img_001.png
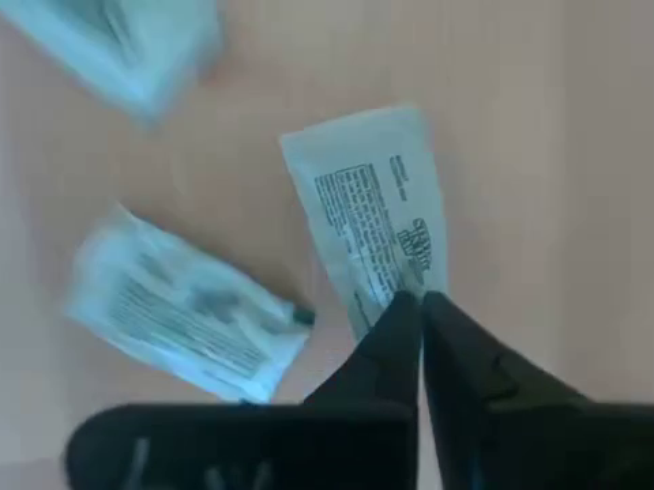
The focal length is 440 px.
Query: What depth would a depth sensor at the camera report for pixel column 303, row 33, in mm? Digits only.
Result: 107
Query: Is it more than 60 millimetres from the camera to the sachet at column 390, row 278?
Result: Yes.
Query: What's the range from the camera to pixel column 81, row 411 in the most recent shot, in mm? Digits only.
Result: 119
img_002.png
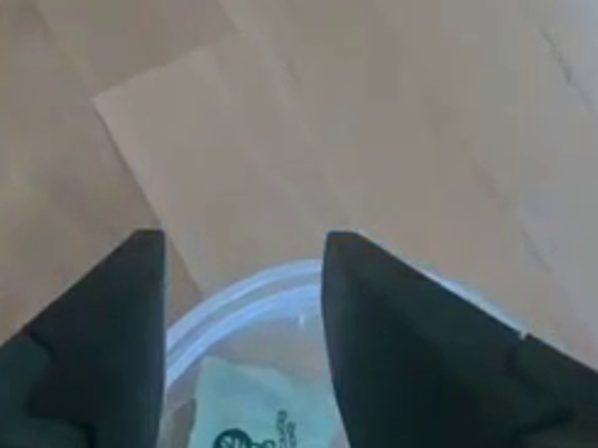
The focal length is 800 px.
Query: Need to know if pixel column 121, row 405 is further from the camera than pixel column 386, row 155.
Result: No.
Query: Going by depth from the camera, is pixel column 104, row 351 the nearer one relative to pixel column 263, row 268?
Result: Yes.
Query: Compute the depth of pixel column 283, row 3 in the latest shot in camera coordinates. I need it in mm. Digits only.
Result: 220
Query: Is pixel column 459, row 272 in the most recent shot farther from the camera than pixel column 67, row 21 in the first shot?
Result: Yes.
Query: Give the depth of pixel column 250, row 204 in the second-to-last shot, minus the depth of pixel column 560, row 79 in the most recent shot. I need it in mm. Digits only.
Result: -141
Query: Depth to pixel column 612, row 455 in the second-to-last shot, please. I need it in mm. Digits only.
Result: 34
